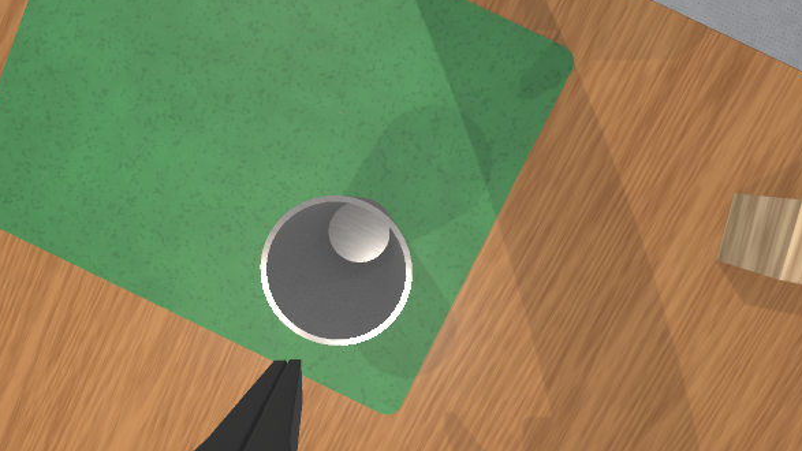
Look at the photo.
Q1. Determine the vertical component, in the gripper camera image, of the block's offset from the gripper's pointing line. Answer in inches.
A1. Up 0.4 inches

Q2. For the spot at pixel x=444, y=82, give the up-or-down offset from the gripper's boresight in the wrist image. Answer in inches.
A2. Up 4.7 inches

Q3. What is the separation between the fingertips and the cup (inches)?
A3. 6.9 inches

Q4. Horizontal alignment with the spot at pixel x=620, y=248 requires moving which way, left or right?
A4. Right

Q5. What's the approach distance from the fingertips to the block (inches)?
A5. 5.9 inches

Q6. gripper pushed 10 inches where it points... still short of the spot at pixel x=620, y=248?
A6. No

